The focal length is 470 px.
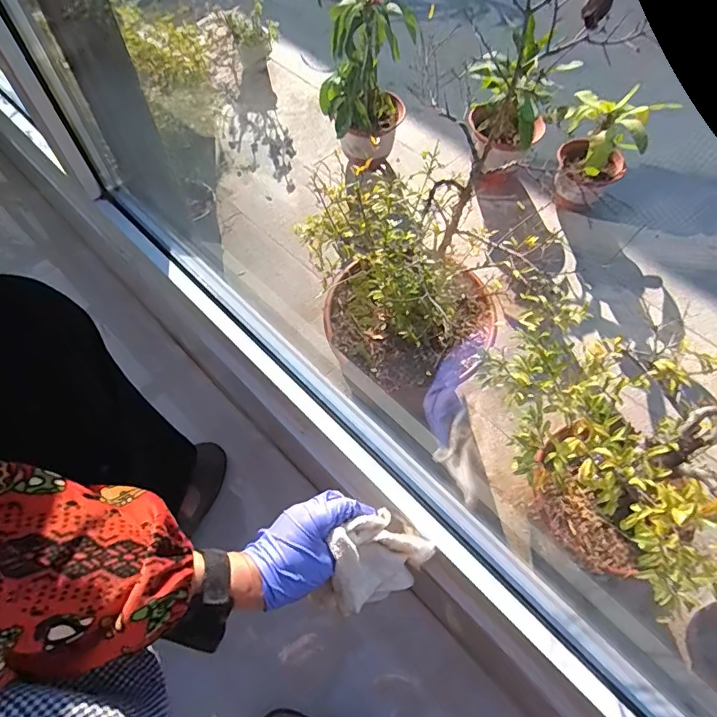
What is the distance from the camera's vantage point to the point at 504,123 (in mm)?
1391

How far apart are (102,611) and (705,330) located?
1.48m

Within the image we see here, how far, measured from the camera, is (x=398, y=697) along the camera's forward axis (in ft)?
3.56

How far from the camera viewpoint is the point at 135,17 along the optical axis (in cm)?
102.8

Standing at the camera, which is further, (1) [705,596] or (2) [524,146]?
(2) [524,146]

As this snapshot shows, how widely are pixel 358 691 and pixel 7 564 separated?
3.582 ft

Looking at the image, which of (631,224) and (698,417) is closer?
(698,417)

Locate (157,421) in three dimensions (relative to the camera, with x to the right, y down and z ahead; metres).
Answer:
(-0.269, 0.084, 0.636)

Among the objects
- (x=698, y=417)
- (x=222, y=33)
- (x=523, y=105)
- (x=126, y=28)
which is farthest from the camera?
(x=222, y=33)

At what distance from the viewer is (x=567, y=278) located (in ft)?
4.39

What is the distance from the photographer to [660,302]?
1.32 meters

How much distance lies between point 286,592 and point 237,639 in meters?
0.64

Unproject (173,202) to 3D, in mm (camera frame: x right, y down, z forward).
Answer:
(-460, -388, 1183)

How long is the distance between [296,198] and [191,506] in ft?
3.37

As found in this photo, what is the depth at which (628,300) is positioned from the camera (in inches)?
52.15

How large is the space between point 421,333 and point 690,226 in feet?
3.70

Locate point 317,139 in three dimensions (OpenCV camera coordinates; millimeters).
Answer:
(-138, -735, 1594)

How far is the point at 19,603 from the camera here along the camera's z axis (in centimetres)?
30.6

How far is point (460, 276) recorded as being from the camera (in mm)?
844

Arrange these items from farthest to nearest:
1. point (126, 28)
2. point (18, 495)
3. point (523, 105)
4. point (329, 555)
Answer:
point (523, 105)
point (126, 28)
point (329, 555)
point (18, 495)

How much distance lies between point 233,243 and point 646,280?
1198mm

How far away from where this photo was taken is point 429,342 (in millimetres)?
902

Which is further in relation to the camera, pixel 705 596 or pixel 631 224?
pixel 631 224
